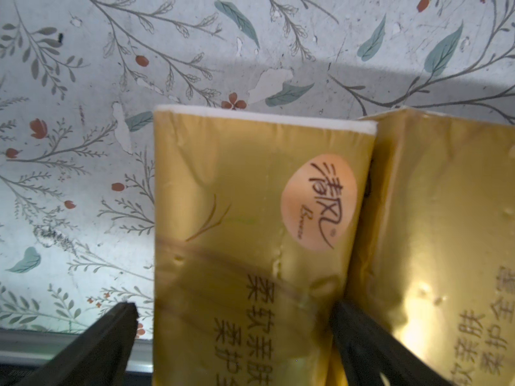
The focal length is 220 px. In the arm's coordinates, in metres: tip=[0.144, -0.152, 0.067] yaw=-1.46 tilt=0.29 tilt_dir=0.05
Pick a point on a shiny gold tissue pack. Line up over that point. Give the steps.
Shiny gold tissue pack: at (452, 248)
Where the gripper would land: (241, 313)
Gap right in the image: about 0.075 m
Gap up in the image: about 0.034 m
Image right, in the arm's axes = (cos(yaw), sin(yaw)) = (cos(-1.46), sin(-1.46)) = (0.111, -0.994)
Image up, in the arm's axes = (-sin(yaw), cos(yaw)) = (0.994, 0.111)
Move = gap right * image right + gap up * image up = 0.075 * (0.111, -0.994) + 0.034 * (0.994, 0.111) = (0.042, -0.071) m
Target = tip + move = (0.144, -0.152) + (0.042, -0.071) = (0.186, -0.223) m
Distance to move = sqrt(0.042^2 + (-0.071)^2) = 0.082 m
Lined up before the move (within 0.02 m)? 0.082 >= 0.02, so no
